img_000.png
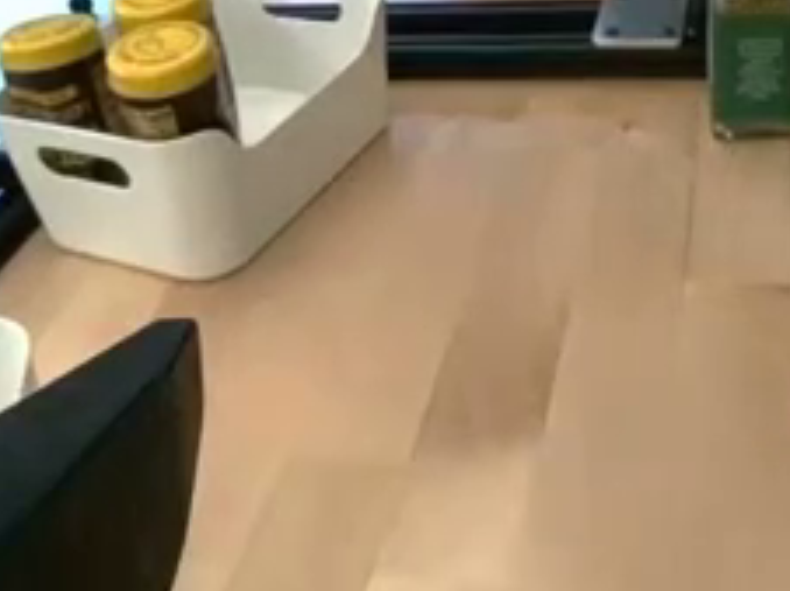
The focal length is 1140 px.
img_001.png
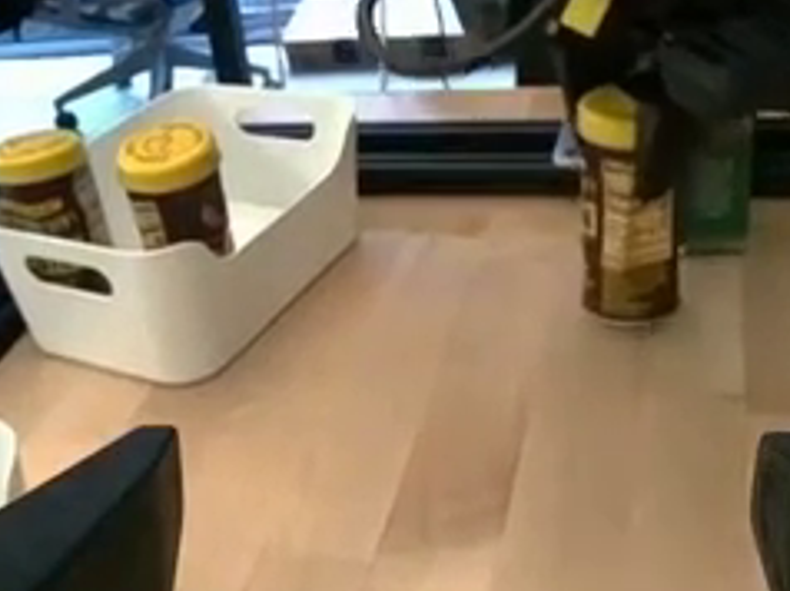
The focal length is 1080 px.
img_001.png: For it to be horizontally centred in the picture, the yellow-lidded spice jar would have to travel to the right.
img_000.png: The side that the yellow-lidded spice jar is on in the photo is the left.
